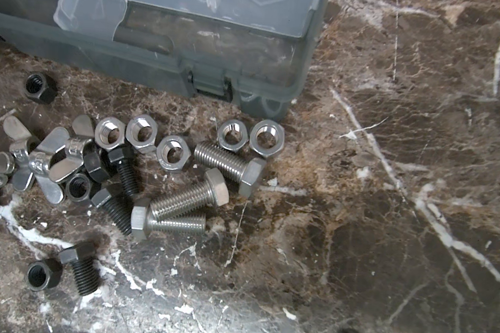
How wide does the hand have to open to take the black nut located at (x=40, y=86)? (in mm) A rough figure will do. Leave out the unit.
25
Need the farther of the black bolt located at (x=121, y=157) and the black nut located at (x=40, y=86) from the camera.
black nut
